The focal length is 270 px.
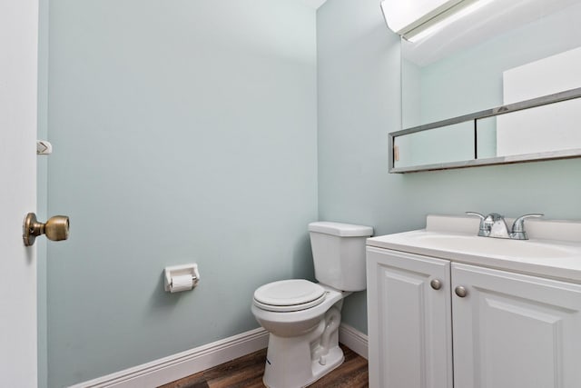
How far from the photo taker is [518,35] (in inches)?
40.8

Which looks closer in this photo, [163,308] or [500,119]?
[500,119]

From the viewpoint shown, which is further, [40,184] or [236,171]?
[236,171]

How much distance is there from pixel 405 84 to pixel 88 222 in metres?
1.72

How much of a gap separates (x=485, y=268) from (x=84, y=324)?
5.32 feet

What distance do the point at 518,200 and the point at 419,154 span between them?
452 mm

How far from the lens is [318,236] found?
1659 millimetres

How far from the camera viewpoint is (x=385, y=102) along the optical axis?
4.93 feet

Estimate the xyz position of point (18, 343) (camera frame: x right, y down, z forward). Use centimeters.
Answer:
(-36, 20, 35)

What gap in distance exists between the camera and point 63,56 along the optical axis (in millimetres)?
1177

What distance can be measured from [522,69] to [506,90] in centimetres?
8

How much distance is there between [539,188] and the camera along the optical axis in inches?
38.5

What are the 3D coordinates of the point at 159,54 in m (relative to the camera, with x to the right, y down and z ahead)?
(-0.69, -0.74, 1.40)

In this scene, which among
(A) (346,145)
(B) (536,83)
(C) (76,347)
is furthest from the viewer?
(A) (346,145)

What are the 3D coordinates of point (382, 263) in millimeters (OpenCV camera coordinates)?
(361, 271, 1041)

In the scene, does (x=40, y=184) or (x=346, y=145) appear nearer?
(x=40, y=184)

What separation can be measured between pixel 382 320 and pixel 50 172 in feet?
5.02

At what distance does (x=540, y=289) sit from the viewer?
672mm

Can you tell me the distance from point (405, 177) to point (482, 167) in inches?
13.7

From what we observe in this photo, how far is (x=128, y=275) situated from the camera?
51.8 inches

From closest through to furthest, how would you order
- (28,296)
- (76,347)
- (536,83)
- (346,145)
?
(28,296), (536,83), (76,347), (346,145)

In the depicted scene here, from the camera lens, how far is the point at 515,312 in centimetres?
71

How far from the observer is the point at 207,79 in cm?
154
